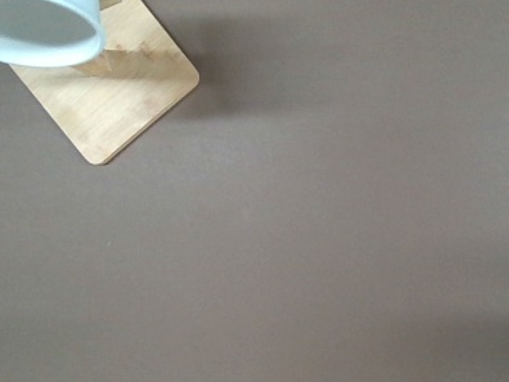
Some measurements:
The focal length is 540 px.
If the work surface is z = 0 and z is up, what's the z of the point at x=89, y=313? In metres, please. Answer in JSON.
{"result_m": 0.000}
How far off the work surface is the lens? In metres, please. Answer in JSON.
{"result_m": 0.606}
